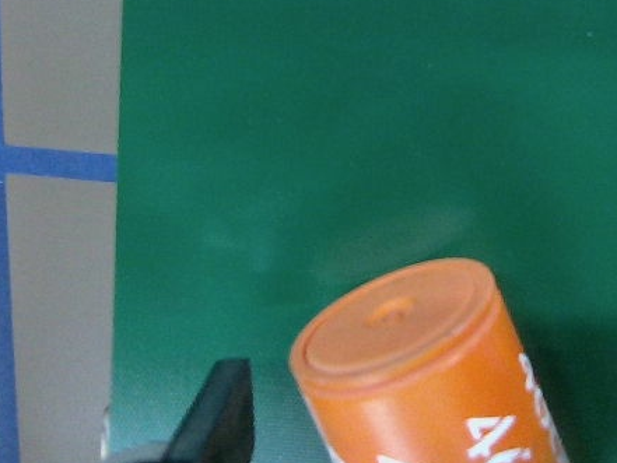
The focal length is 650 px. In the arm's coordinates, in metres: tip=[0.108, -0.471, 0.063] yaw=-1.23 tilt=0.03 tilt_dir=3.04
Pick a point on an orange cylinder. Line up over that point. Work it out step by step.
Orange cylinder: at (414, 374)
Where the gripper would land: (445, 369)
Gap right in the image ≈ -0.007 m
Gap up in the image ≈ 0.019 m
Image right, in the arm's axes = (cos(yaw), sin(yaw)) = (cos(-1.23), sin(-1.23)) = (0.334, -0.942)
Image up, in the arm's axes = (-sin(yaw), cos(yaw)) = (0.942, 0.334)
Move = gap right × image right + gap up × image up = -0.007 × (0.334, -0.942) + 0.019 × (0.942, 0.334) = (0.016, 0.013) m
New position = tip + move = (0.108, -0.471) + (0.016, 0.013) = (0.124, -0.458) m
Length of the move = √(0.016² + 0.013²) = 0.021 m
Lined up before the move (within 0.02 m)? 0.021 ≥ 0.02, so no
